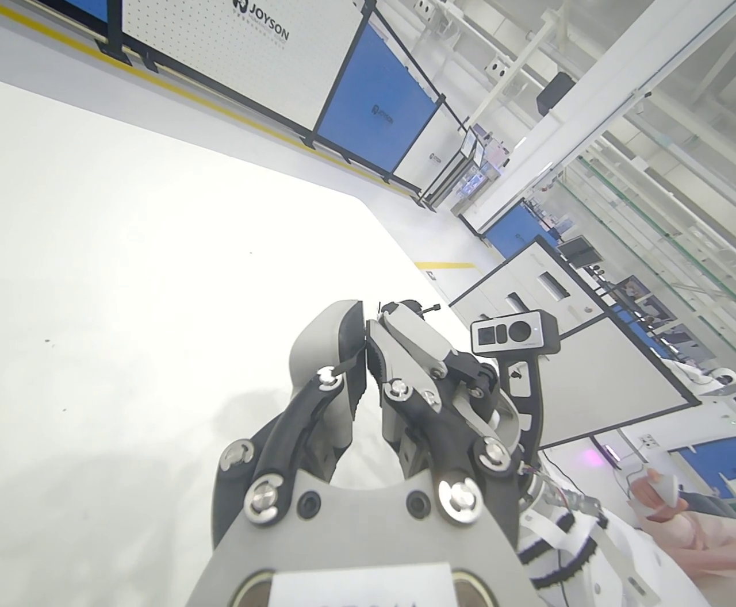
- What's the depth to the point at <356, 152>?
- It's about 8.1 ft away.
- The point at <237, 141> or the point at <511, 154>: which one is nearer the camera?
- Going with the point at <237, 141>.
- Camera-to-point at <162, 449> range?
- Estimated at 0.6 ft.
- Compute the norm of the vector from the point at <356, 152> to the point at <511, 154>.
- I'd say 6.4 ft.
